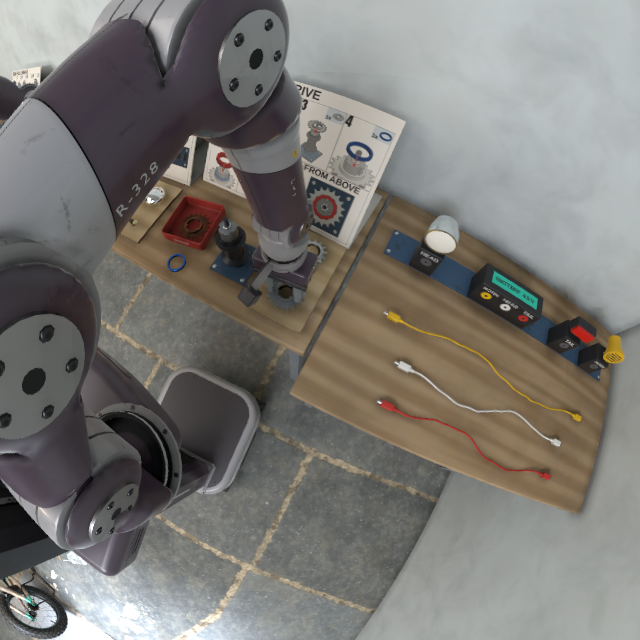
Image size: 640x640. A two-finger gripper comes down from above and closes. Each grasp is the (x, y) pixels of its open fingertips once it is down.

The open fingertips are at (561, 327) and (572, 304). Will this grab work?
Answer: No

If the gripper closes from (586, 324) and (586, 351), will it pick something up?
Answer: Yes

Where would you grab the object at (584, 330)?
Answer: [[568, 317], [588, 345]]

